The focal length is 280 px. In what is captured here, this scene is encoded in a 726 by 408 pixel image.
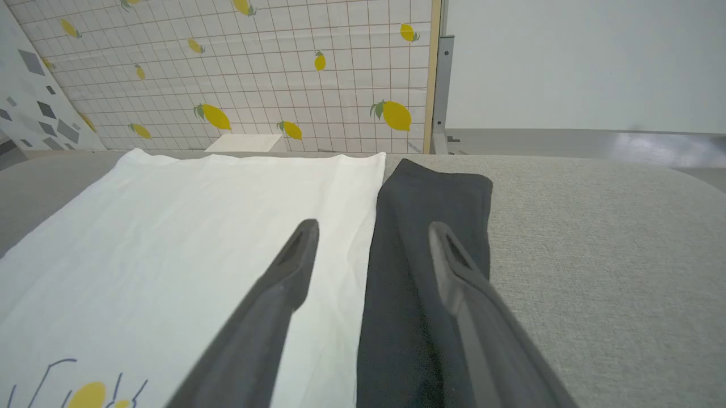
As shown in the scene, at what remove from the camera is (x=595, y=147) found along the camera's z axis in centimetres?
93.8

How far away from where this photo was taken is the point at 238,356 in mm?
57

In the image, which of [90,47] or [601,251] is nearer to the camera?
[601,251]

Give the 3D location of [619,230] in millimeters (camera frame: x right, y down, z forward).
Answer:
(213, 23, 226)

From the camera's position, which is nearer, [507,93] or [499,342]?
[499,342]

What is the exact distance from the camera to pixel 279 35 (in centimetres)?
72.4

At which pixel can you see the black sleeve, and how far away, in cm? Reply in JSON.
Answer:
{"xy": [431, 198], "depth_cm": 26.2}

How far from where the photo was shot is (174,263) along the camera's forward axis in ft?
0.737

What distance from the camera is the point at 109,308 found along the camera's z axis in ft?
0.640

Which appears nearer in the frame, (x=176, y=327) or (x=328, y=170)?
(x=176, y=327)

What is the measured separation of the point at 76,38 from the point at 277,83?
66.0cm

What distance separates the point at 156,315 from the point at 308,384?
12.2 centimetres

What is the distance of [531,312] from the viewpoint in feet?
0.575

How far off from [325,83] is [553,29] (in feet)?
2.123

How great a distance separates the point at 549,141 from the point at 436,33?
0.584 meters

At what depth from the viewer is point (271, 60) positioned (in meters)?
0.771

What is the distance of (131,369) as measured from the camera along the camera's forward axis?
0.163m

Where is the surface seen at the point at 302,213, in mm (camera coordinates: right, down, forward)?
(-57, 10, 262)
